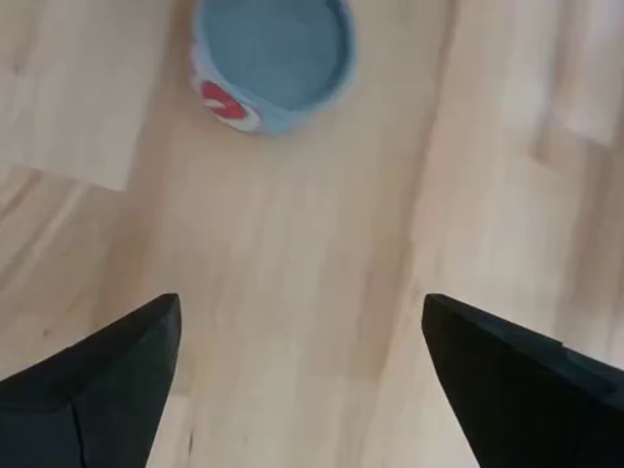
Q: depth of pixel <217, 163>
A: 18.1 cm
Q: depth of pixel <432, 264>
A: 22.8 cm
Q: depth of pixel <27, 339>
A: 15.0 cm
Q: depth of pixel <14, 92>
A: 14.8 cm
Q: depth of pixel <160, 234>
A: 17.1 cm
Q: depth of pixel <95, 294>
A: 16.0 cm
